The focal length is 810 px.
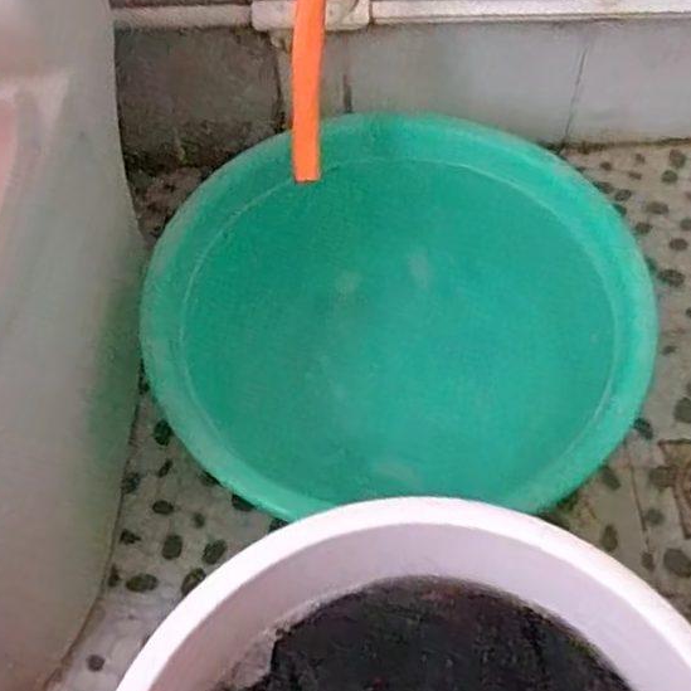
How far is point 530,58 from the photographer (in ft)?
3.197

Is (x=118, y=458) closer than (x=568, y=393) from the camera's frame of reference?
No

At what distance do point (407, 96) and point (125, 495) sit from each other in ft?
1.917

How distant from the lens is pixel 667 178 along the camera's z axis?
1076 millimetres

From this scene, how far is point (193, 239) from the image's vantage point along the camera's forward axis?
802 millimetres

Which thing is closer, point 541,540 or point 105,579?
point 541,540

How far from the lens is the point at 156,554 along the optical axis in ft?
2.800

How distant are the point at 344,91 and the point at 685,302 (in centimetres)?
49.0

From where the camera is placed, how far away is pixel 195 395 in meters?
0.747

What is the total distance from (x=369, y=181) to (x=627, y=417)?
35.6 cm

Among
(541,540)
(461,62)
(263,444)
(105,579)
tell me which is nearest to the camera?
(541,540)

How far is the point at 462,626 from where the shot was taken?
0.492 m

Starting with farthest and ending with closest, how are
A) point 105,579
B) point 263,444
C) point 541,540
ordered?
point 105,579 → point 263,444 → point 541,540

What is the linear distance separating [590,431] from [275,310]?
321 millimetres

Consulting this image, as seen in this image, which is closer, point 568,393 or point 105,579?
point 568,393

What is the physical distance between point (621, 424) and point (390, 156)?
369 millimetres

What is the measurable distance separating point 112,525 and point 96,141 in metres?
0.387

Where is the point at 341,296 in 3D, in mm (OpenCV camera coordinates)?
(-4, -51, 827)

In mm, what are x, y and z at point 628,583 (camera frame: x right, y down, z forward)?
(158, 132, 461)

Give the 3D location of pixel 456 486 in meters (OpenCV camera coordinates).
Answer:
(0.098, 0.124, 0.726)

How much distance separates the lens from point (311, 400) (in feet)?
2.559

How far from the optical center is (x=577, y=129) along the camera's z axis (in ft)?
3.533

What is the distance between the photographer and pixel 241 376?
77.3 centimetres
